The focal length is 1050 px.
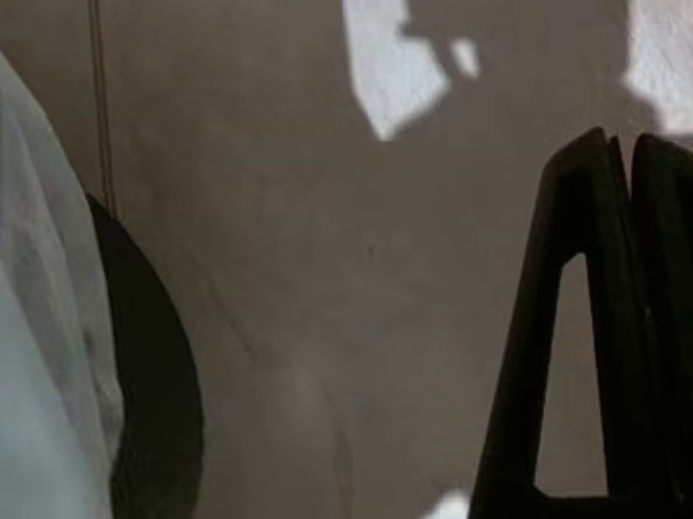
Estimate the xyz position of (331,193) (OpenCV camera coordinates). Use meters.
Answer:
(-0.003, -0.021, 0.336)

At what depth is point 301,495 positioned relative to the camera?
34.9 cm

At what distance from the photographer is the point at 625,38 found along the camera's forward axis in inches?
12.34

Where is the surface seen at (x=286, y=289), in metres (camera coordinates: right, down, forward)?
(-0.017, 0.009, 0.342)

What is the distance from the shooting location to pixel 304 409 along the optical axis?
0.346 metres

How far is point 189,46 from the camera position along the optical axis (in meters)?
0.338

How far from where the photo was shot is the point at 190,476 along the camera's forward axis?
34.9 centimetres

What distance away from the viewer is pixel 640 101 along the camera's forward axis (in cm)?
31.6

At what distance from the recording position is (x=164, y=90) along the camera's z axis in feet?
1.120

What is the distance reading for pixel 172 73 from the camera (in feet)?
1.117

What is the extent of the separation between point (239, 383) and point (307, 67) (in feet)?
0.334

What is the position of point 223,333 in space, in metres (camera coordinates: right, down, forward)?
(-0.037, 0.023, 0.347)

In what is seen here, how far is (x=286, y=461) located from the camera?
349 millimetres

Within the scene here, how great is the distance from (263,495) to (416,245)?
94 millimetres

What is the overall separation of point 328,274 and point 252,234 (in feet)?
0.088
